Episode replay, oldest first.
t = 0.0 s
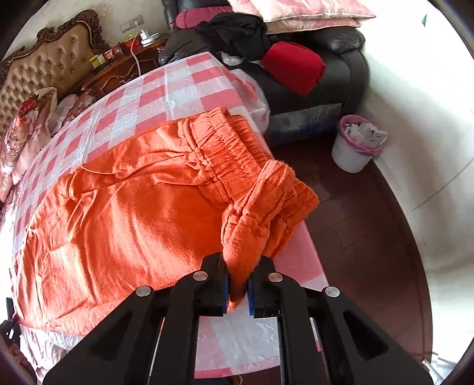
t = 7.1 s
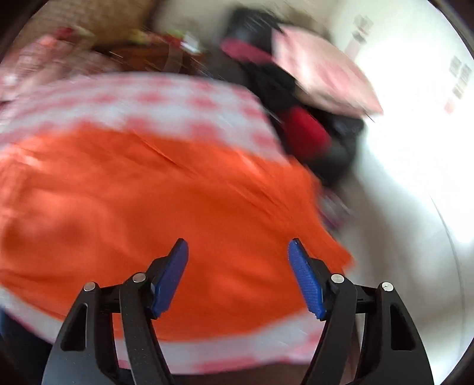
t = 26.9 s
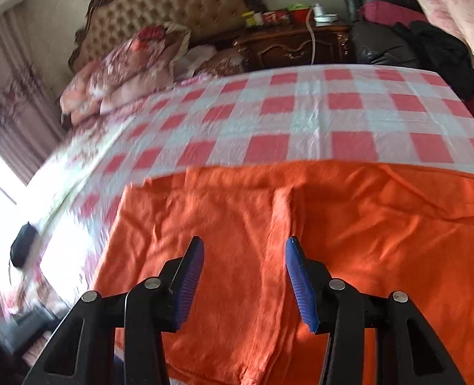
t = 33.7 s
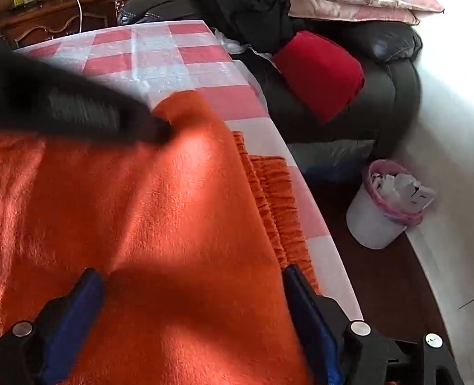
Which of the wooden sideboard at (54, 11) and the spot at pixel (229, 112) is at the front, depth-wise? The spot at pixel (229, 112).
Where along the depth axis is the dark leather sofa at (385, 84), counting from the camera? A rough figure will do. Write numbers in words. Sixty-eight centimetres.
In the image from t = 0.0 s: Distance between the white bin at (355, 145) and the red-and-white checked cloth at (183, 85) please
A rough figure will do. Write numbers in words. Seventy-two centimetres.
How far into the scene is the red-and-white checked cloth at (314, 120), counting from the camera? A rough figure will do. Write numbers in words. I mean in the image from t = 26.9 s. Thirty centimetres.
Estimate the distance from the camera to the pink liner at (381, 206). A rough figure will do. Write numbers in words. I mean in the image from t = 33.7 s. Seventy-six centimetres.
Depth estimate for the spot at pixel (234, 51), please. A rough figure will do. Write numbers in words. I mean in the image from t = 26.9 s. One hundred fifteen centimetres.
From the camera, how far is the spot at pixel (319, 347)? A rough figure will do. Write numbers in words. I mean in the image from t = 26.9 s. Thirteen centimetres.
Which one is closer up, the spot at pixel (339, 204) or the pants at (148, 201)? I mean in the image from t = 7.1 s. The pants at (148, 201).
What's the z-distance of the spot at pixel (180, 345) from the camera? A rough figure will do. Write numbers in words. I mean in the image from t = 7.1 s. Eleven centimetres.
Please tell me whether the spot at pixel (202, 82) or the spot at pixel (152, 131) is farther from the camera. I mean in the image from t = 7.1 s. The spot at pixel (202, 82).
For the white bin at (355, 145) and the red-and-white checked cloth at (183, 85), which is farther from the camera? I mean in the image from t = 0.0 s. The white bin.
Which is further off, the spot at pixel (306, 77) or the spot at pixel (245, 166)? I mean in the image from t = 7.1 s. The spot at pixel (306, 77).
